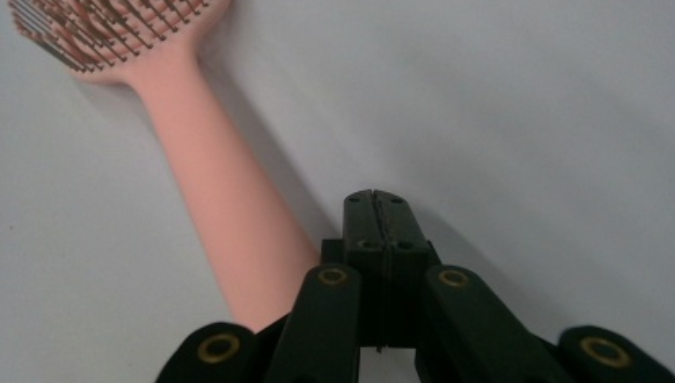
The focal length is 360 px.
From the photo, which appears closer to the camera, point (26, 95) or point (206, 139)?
point (206, 139)

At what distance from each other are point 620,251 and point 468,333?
0.264 feet

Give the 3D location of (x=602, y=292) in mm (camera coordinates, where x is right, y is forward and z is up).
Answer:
(77, 103, -30)

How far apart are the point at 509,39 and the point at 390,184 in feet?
0.222

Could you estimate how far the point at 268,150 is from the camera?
125 mm

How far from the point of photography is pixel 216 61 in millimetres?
135

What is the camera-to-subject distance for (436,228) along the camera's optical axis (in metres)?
0.112

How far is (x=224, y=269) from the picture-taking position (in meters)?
0.107

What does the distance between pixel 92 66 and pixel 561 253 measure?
0.558ft

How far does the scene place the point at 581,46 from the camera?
12.1 cm

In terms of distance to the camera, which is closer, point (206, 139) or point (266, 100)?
point (206, 139)

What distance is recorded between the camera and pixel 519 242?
10.9 centimetres

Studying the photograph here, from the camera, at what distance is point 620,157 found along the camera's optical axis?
11.1cm

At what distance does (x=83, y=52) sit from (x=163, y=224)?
0.069m

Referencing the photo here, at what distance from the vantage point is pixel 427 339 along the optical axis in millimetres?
71

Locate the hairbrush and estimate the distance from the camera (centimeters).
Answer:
(212, 183), 9.5 centimeters

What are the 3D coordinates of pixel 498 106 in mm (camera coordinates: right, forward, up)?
(54, 119, 29)

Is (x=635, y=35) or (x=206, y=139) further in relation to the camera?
(x=635, y=35)
